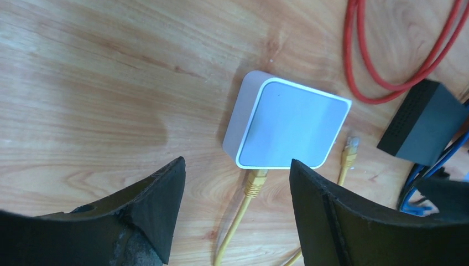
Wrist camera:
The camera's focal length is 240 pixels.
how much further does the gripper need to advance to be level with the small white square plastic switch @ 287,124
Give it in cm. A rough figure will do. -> 4 centimetres
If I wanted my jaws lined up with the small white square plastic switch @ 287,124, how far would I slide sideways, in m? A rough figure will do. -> right by 0.04 metres
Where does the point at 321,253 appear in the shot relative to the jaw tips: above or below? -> below
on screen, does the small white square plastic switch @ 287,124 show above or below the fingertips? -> above
